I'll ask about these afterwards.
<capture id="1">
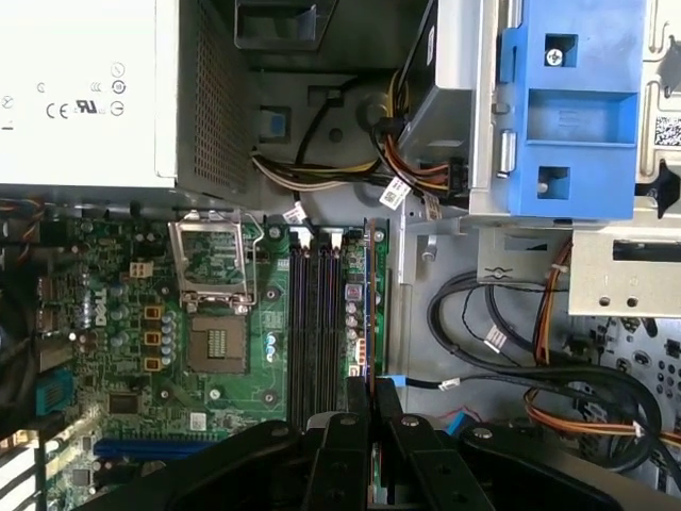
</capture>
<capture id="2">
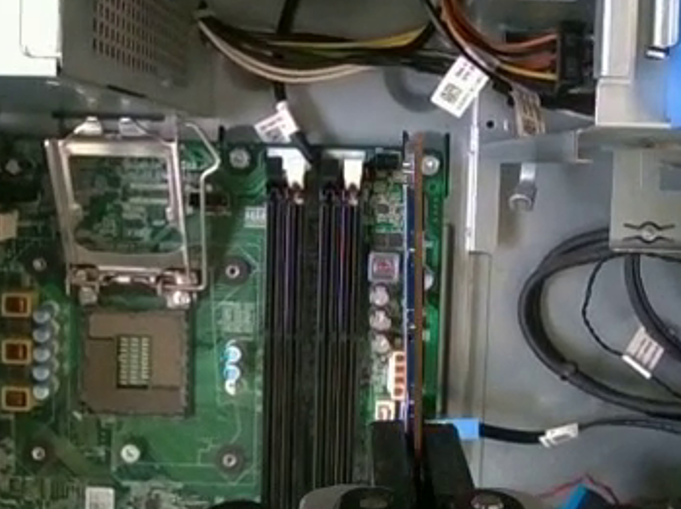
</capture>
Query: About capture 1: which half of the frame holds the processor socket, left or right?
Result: Left
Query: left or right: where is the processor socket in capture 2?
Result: Left
